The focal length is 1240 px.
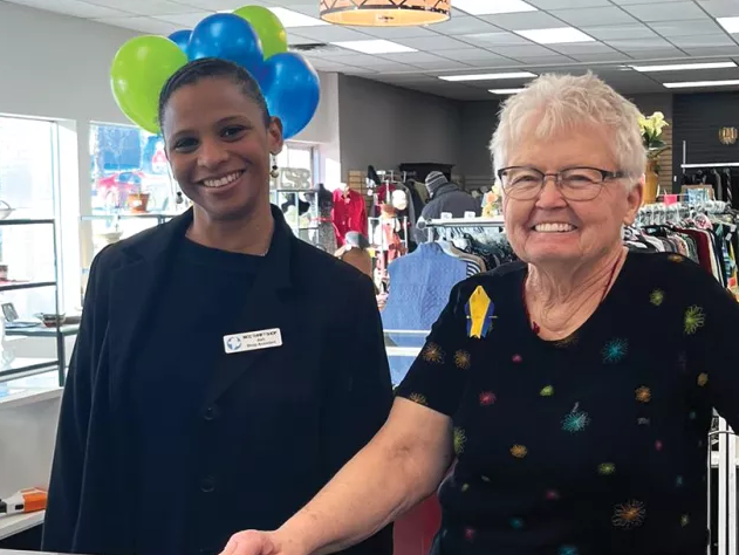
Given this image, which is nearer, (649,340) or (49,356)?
(649,340)

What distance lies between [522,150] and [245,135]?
0.52m

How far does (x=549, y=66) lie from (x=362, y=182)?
8.44ft

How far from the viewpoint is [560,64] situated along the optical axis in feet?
47.2

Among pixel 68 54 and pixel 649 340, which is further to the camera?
pixel 68 54

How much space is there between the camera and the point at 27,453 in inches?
151

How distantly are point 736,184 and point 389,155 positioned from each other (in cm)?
445

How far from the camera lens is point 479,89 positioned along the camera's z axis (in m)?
17.4

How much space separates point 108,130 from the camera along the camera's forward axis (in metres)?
11.5

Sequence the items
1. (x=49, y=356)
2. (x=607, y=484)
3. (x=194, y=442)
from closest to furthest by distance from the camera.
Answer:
(x=607, y=484), (x=194, y=442), (x=49, y=356)

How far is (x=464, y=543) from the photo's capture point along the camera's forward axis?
1.74m

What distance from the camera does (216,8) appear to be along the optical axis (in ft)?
32.4

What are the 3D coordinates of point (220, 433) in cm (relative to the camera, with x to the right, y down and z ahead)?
(-24, 25, 197)

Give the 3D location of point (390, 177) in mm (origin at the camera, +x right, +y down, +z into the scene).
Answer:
(253, -1204, 15035)

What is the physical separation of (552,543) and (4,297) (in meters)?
8.36

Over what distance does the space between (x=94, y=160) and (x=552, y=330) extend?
392 inches

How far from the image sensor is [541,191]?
1717 mm

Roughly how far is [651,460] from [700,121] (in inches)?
703

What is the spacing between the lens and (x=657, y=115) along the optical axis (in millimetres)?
5975

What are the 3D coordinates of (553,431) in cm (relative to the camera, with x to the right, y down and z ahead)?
(25, 21, 169)

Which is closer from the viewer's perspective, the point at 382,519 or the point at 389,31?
the point at 382,519

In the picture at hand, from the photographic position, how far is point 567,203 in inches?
67.1

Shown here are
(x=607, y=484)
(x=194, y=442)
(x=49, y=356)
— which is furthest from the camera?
(x=49, y=356)
